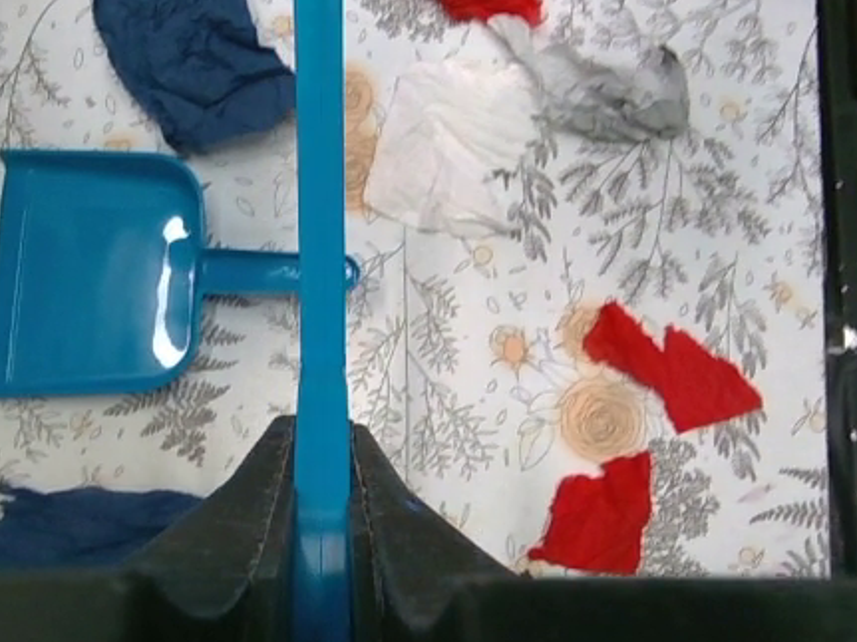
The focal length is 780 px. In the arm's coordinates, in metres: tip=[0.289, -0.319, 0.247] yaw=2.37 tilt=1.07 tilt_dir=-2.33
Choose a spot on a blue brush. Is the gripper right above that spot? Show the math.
Blue brush: pixel (319, 160)
Spot straight below the gripper: (323, 439)
Error right in the image ≈ 0.000 m
Error up in the image ≈ 0.042 m
Image right, in the arm's axes = (cos(yaw), sin(yaw)) = (cos(2.37), sin(2.37)) = (-0.717, 0.697)
Image up, in the arm's axes = (-sin(yaw), cos(yaw)) = (-0.697, -0.717)
Move = error right * image right + error up * image up = 0.000 * (-0.717, 0.697) + 0.042 * (-0.697, -0.717) = (-0.029, -0.030) m
Goal = tip + move = (0.289, -0.319) + (-0.029, -0.030) = (0.260, -0.349) m
Length of the move = sqrt((-0.029)^2 + (-0.030)^2) = 0.042 m
Lined up (within 0.02 m)? 0.042 >= 0.02, so no
